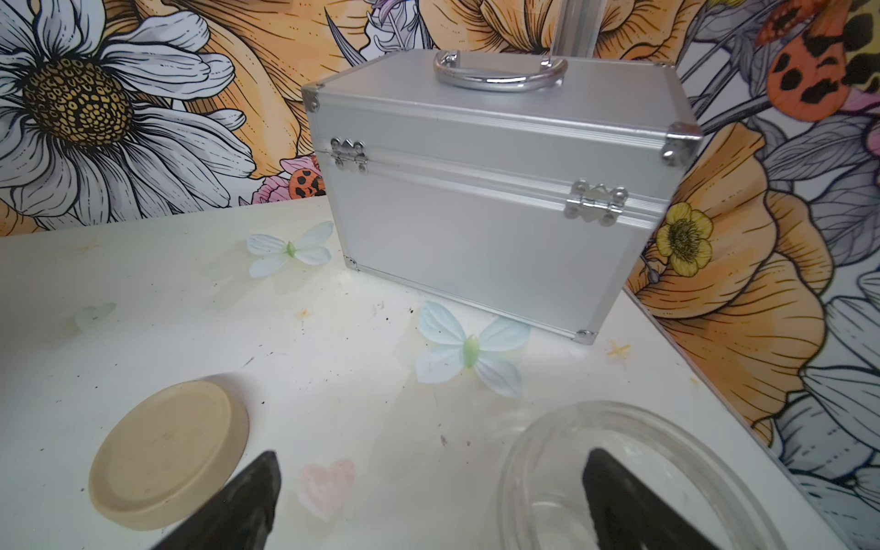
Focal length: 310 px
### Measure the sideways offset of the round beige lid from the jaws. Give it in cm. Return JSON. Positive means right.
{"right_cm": -17.2}

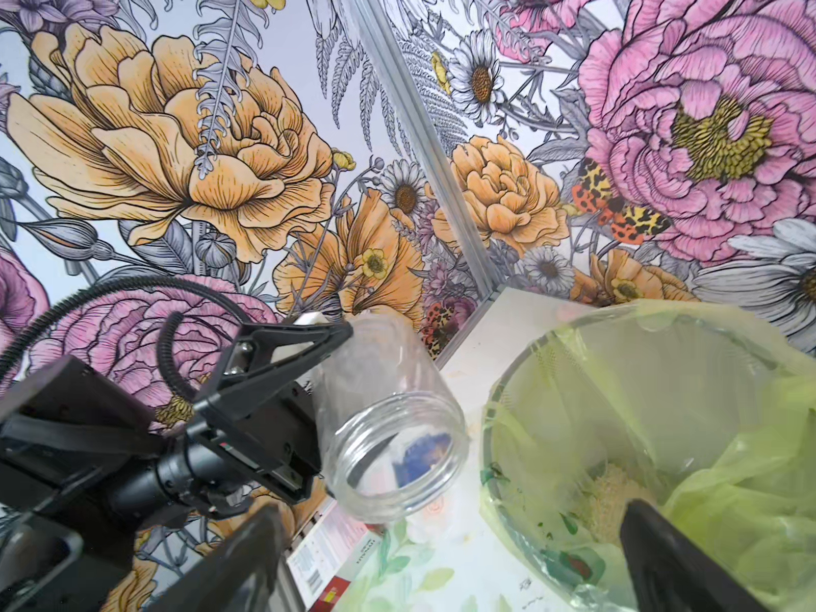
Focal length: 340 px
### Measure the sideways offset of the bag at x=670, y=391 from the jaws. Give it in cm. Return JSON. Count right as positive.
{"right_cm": 19.8}

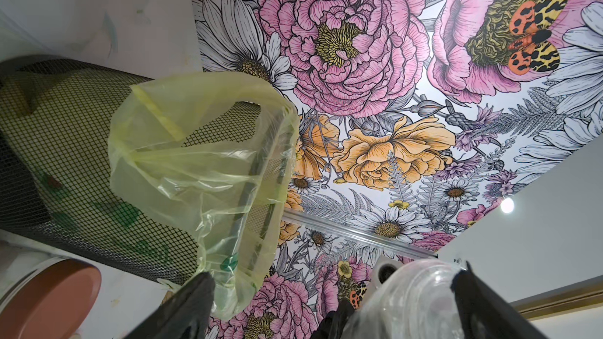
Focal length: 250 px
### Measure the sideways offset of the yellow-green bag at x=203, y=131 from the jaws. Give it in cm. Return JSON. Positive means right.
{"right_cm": -10.9}

